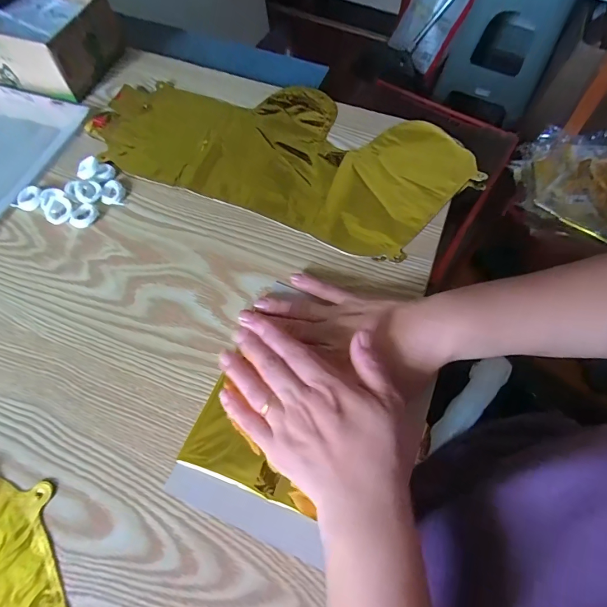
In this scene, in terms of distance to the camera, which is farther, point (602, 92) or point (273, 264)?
point (602, 92)

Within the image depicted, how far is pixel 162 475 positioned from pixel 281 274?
7.72 inches

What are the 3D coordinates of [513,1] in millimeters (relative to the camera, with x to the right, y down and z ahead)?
(810, -1162, 1474)

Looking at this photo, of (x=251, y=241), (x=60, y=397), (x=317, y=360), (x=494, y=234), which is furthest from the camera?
(x=494, y=234)

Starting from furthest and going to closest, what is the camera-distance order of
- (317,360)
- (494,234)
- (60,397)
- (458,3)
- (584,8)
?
(458,3) → (584,8) → (494,234) → (60,397) → (317,360)

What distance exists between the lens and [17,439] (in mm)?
301

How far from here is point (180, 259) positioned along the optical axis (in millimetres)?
381

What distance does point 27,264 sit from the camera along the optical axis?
37.8cm

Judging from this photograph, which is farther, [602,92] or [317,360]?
[602,92]

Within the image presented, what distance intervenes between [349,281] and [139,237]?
21.7cm

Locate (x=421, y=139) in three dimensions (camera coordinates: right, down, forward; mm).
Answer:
(142, -197, 460)

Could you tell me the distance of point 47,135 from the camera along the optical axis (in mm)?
562

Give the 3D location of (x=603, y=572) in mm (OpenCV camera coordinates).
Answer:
(142, 127, 181)

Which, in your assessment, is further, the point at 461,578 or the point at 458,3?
the point at 458,3

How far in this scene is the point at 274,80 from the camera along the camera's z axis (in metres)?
0.611

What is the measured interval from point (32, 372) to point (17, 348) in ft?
0.095

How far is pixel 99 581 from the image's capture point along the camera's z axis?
0.260 m

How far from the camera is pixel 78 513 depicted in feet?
0.914

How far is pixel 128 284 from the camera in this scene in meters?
0.365

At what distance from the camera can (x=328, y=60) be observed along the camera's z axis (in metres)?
2.013

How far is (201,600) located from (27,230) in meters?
0.374

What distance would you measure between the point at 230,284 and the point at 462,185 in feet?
0.905

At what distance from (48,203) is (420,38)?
202.8 centimetres
